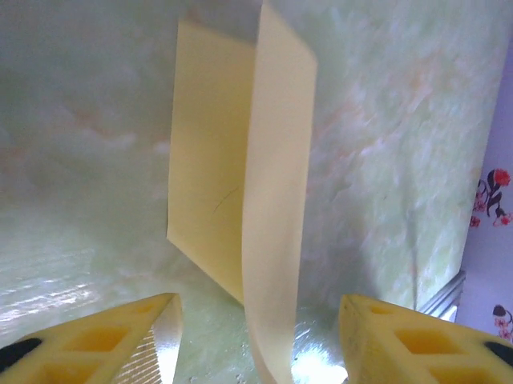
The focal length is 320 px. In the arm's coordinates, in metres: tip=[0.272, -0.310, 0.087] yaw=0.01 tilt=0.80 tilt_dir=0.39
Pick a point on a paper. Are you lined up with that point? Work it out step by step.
Paper: pixel (243, 107)
Going straight down, the gripper lands at: (151, 226)
Offset right in the picture: about 0.055 m
Offset up in the picture: about 0.055 m
Picture right, in the arm's axes = (cos(yaw), sin(yaw)) = (cos(0.01), sin(0.01)) = (1.000, 0.010)
Picture up, in the arm's axes = (-sin(yaw), cos(yaw)) = (-0.010, 1.000)
Move = offset right * picture right + offset up * picture up = 0.055 * (1.000, 0.010) + 0.055 * (-0.010, 1.000) = (0.054, 0.056) m
Target = tip + move = (0.272, -0.310) + (0.054, 0.056) = (0.326, -0.254) m
Distance to move = sqrt(0.054^2 + 0.056^2) = 0.078 m
Lined up (within 0.02 m)? 0.078 >= 0.02, so no
